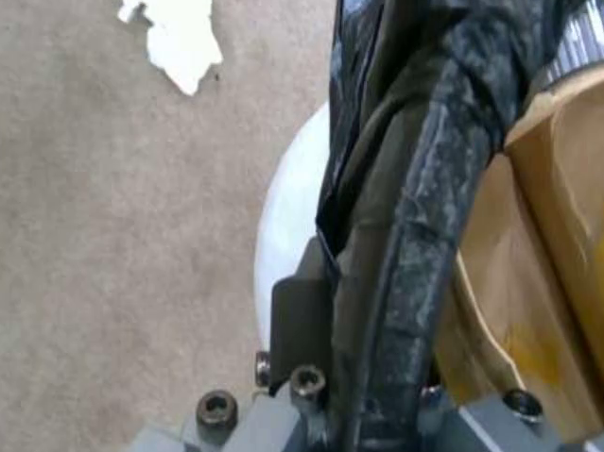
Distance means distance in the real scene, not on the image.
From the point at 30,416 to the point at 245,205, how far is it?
258 mm

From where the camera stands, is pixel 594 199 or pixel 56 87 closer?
pixel 594 199

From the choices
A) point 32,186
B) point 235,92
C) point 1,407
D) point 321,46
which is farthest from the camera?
point 321,46

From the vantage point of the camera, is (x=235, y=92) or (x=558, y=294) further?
(x=235, y=92)

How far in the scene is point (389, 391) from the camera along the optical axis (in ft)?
0.242

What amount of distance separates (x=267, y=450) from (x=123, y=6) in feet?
1.557

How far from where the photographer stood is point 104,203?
43.5cm

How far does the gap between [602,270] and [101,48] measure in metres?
0.451

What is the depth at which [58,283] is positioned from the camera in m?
0.404

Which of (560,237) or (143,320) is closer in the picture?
(560,237)

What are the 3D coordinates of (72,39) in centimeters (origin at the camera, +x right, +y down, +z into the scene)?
(-21.8, -13.3, 44.2)

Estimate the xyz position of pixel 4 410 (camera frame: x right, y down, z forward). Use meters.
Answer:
(-0.245, 0.114, 0.366)

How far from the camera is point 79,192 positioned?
0.425 metres

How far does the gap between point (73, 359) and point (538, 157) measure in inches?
15.45

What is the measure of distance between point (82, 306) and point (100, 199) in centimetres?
7.7

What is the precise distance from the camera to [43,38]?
0.429 metres

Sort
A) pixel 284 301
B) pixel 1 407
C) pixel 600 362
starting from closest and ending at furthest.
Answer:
pixel 284 301
pixel 600 362
pixel 1 407

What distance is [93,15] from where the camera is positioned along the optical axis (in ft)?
1.496

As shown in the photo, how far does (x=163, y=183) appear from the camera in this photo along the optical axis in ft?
1.540

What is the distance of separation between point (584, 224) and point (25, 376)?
41.0 cm

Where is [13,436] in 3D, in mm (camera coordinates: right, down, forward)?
(-238, 131, 367)

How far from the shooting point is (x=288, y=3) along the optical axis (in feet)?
1.947

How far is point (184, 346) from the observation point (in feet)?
1.492
